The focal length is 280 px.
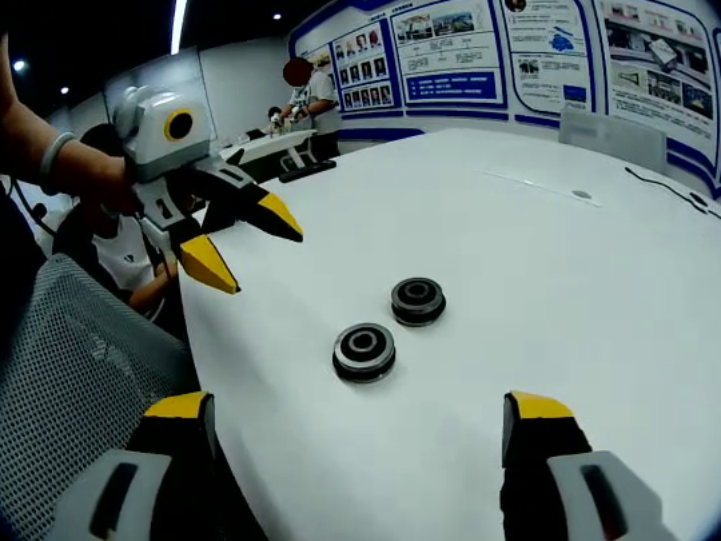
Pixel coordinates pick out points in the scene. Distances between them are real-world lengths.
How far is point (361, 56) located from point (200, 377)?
11.455 ft

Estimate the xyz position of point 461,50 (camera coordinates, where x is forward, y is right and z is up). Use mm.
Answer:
(1724, 851, 1842)

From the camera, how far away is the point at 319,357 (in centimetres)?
20.6

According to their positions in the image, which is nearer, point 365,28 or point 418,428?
point 418,428

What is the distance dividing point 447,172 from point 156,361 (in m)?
0.576

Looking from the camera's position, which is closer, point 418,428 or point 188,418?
point 188,418

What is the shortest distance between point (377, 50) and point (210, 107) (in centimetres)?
264.2

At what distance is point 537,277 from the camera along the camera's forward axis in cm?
23.7

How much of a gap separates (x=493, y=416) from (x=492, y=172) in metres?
0.508

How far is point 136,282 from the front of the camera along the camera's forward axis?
0.602 m

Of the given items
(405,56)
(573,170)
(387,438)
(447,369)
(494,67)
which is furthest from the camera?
(405,56)

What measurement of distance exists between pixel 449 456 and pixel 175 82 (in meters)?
4.874

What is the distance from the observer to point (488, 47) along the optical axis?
1536mm

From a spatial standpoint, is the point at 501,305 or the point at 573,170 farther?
the point at 573,170

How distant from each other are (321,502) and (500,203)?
0.423 meters

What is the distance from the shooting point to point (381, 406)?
164 millimetres

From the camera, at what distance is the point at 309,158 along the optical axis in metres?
2.208

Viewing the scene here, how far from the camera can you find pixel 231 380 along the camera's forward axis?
0.196 m

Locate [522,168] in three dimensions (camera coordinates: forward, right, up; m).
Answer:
(0.524, 0.361, 0.223)

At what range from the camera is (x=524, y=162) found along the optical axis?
1.854 ft

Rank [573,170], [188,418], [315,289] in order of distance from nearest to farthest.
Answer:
[188,418], [315,289], [573,170]

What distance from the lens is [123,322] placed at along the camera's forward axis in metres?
0.178

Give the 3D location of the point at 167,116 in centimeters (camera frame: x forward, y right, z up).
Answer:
(15.2, -14.5, 11.4)
